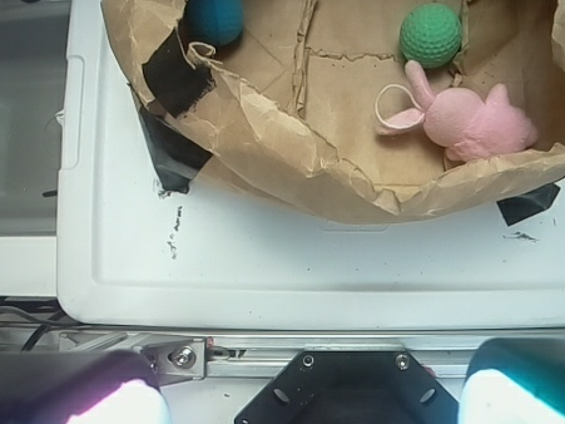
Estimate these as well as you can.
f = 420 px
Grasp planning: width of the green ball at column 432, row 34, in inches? ~1.6 in.
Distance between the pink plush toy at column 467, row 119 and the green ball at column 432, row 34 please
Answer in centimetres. ~6.0 cm.
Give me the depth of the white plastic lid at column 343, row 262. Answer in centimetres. ~28.6 cm.
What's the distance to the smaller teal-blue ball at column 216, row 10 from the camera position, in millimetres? ~263 mm.
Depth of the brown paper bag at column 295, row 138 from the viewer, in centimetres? ~17.0 cm.
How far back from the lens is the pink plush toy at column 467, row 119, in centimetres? ~26.1 cm.
